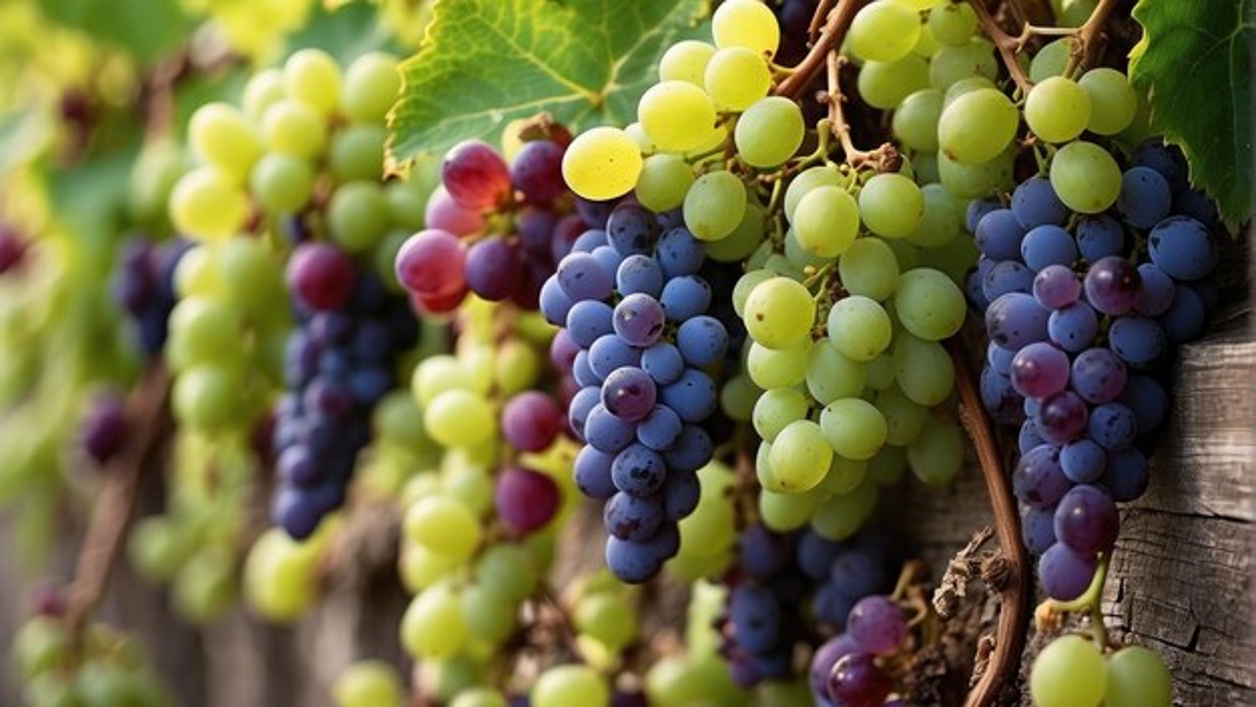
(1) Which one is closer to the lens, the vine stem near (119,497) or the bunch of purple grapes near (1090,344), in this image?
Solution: Between the vine stem near (119,497) and the bunch of purple grapes near (1090,344), the one closer to the camera is the bunch of purple grapes.
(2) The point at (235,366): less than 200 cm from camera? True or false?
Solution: True
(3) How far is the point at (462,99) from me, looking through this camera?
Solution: The point at (462,99) appears at a camera distance of 72.5 cm.
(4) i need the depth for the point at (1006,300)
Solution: Along the camera's viewing axis, the point at (1006,300) is 64.2 cm out.
